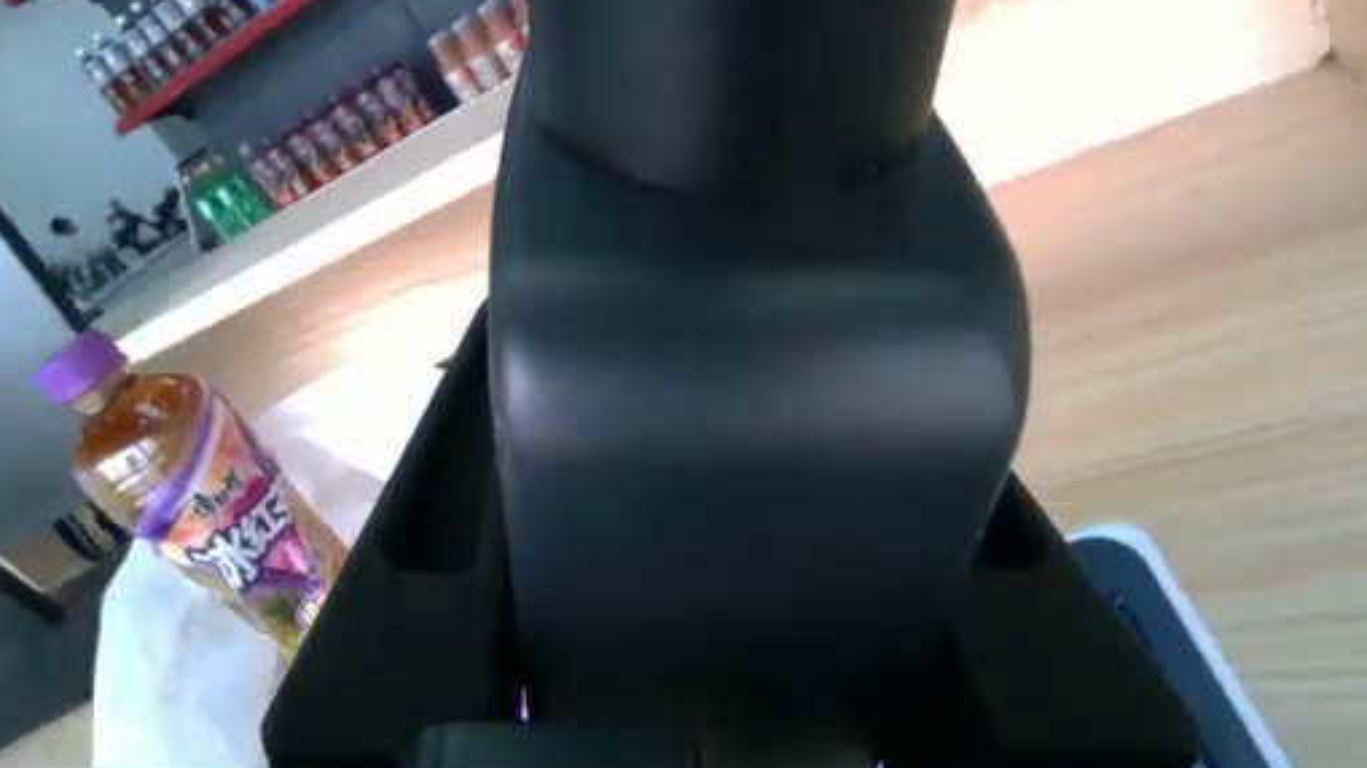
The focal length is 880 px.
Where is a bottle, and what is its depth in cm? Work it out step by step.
Position in the image: (175, 471)
Edges: (142, 539), (241, 419)
Size in the image = √((241 − 142)² + (539 − 419)²) = 156 px
Real size ≈ 5.6 cm
Distance from the camera = focal length × real size / size in the image = 880 × 5.6 / 156 = 31.6 cm
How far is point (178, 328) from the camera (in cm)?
52.8
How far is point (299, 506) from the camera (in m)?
0.365
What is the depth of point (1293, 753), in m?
0.203
